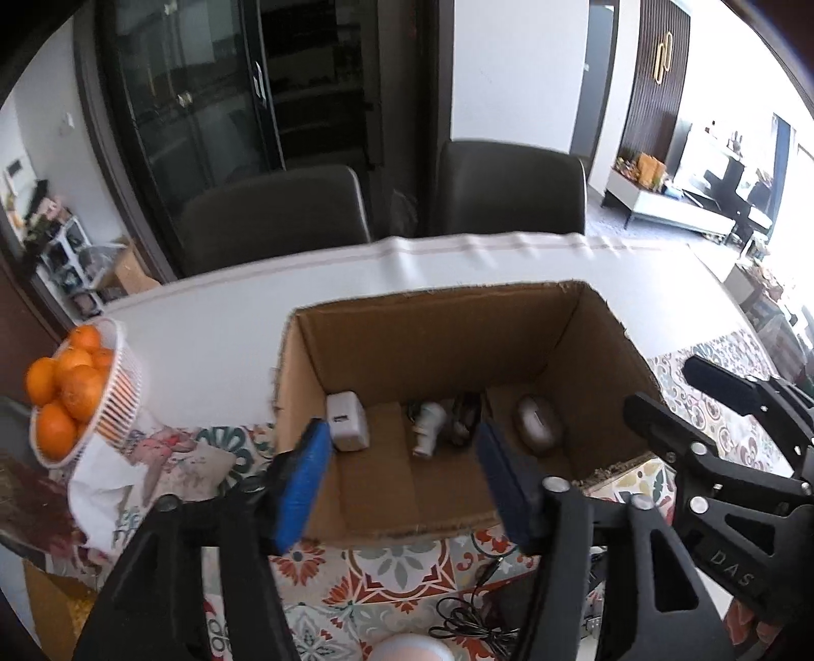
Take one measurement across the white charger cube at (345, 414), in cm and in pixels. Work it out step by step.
Actual span ~ 5.5 cm
Opposite edges: (341, 392), (353, 451)
Span in pixels = sqrt((353 - 341)**2 + (451 - 392)**2) = 60 px
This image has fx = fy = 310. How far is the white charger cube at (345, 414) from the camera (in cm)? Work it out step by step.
Distance from the camera = focal length * actual span / span in pixels = 310 * 5.5 / 60 = 28.4 cm
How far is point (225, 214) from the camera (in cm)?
47.8
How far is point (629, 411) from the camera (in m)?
0.12
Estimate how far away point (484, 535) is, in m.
0.24
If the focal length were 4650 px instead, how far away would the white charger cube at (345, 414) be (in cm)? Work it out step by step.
Distance from the camera = focal length * actual span / span in pixels = 4650 * 5.5 / 60 = 426.2 cm
